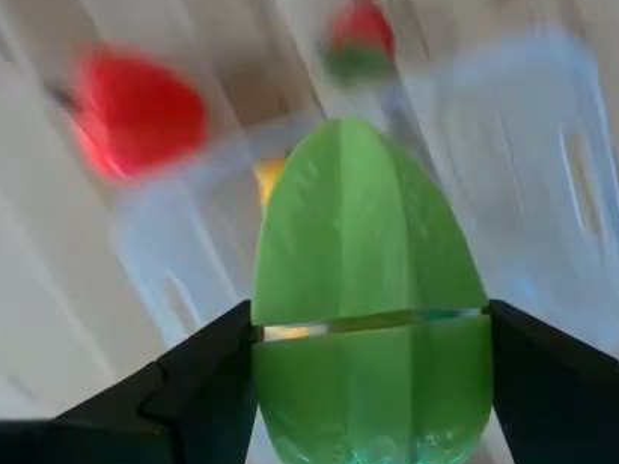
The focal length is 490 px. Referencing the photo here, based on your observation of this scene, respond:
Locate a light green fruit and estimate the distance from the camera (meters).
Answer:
(369,320), 0.086 meters

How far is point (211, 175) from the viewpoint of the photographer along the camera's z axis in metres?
0.269

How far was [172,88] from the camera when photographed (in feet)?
0.736

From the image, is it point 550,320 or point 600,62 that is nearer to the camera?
point 600,62

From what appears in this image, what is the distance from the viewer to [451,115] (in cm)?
26.4

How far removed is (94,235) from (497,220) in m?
0.230

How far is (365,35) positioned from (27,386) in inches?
11.09

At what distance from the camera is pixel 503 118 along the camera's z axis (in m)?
0.265

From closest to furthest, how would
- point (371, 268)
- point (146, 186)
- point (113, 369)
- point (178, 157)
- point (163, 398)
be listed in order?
point (163, 398)
point (371, 268)
point (178, 157)
point (146, 186)
point (113, 369)

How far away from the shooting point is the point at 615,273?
0.957ft

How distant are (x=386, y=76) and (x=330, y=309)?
199 mm

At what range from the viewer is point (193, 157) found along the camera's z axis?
0.265m

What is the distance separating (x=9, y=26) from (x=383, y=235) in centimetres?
24.9

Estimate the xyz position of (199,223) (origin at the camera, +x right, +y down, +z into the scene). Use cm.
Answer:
(-6.1, -0.5, 27.6)

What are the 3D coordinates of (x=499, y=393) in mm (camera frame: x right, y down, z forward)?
(37, 32, 92)

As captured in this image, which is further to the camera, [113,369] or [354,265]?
[113,369]

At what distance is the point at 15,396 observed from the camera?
301mm

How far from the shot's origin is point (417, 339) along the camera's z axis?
85mm
